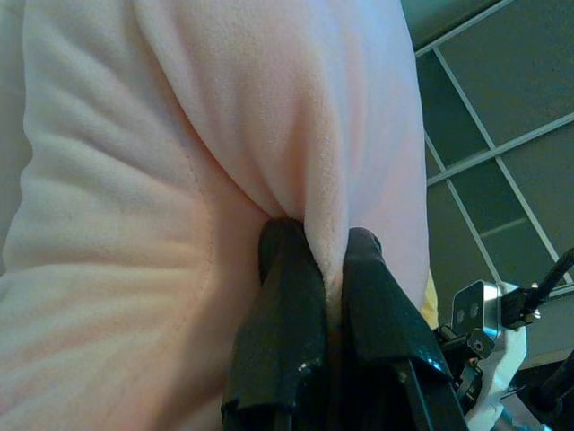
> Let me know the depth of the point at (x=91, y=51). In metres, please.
0.091 metres
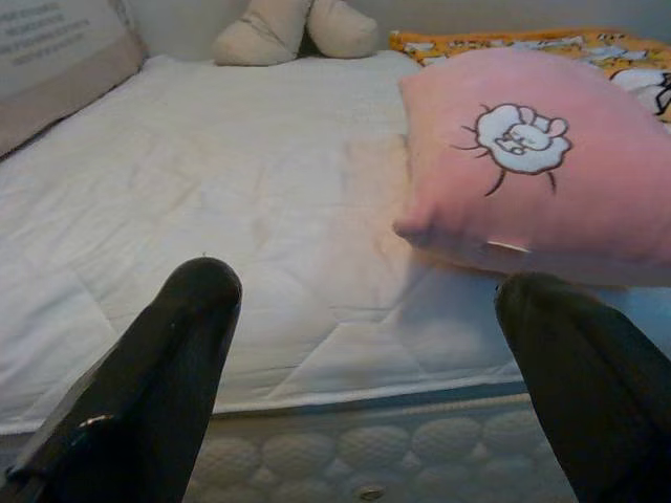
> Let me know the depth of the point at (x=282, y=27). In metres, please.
1.186 metres
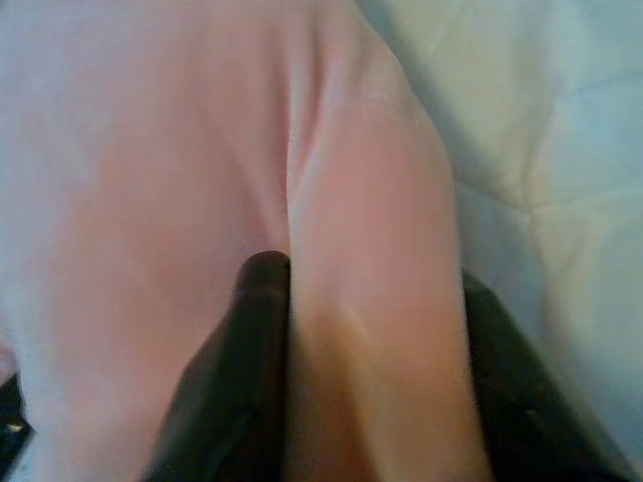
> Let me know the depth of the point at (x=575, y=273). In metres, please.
0.109 metres
